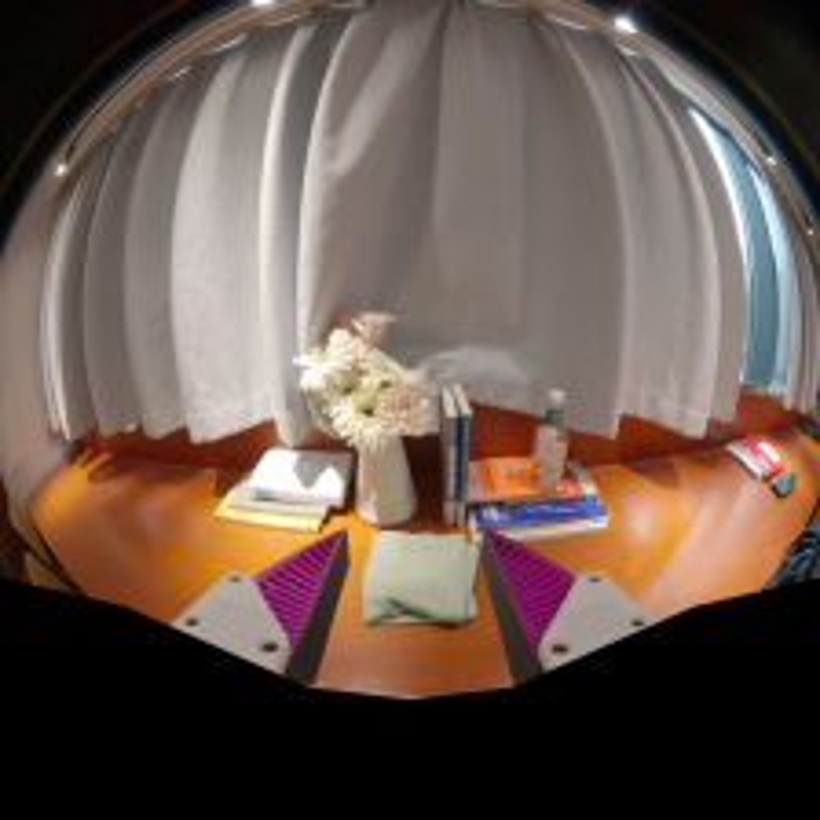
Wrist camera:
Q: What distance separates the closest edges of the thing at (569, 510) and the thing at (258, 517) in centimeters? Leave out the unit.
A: 29.6
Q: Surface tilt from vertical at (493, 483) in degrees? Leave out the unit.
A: 88
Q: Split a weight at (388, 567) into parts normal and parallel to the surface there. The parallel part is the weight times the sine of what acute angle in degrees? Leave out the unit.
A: 2
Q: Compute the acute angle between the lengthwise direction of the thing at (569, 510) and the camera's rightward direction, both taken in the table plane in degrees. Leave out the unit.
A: 4
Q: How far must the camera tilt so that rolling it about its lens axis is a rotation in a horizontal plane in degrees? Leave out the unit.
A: 67
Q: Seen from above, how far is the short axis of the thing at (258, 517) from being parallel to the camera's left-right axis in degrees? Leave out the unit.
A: 85
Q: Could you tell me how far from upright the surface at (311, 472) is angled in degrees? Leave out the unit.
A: 82
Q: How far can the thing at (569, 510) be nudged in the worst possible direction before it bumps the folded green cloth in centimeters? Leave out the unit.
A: 4.5
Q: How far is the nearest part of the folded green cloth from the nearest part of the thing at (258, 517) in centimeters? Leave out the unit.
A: 11.7
